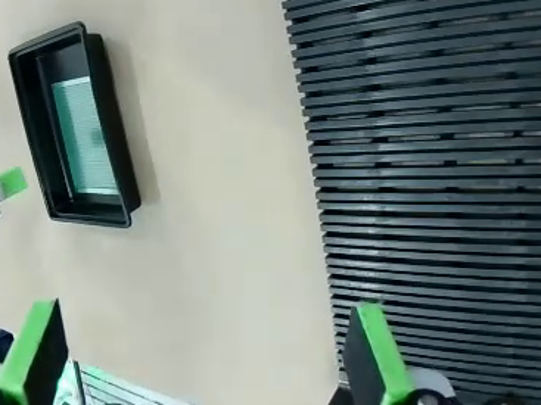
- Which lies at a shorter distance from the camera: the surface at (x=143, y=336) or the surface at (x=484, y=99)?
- the surface at (x=484, y=99)
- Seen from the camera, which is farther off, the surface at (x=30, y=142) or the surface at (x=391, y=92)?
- the surface at (x=30, y=142)
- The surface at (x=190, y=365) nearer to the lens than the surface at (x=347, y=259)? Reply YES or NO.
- NO
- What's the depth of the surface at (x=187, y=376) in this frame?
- 539 mm
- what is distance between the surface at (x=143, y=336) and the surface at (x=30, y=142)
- 245 mm
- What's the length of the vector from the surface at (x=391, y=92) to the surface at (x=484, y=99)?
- 56 mm
